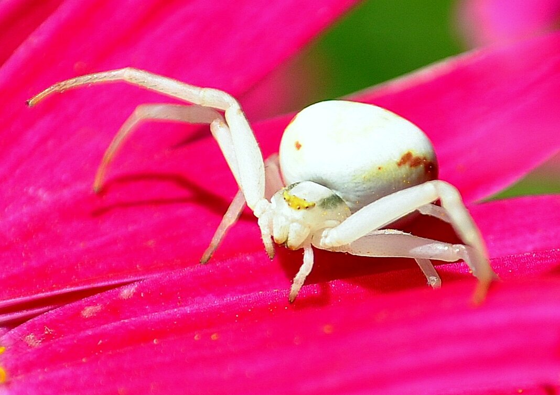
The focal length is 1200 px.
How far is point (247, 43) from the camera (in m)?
0.056
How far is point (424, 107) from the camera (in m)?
0.057
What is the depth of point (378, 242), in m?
0.050
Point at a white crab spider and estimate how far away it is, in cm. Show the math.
Pixel: (320, 178)
Edges: (54, 84), (484, 245)
Span in pixels = sqrt((484 - 54)^2 + (245 - 84)^2) = 459 px
Actual span: about 2.0 cm
Depth = focal length * actual span / span in pixels = 1200 * 2.0 / 459 = 5.2 cm
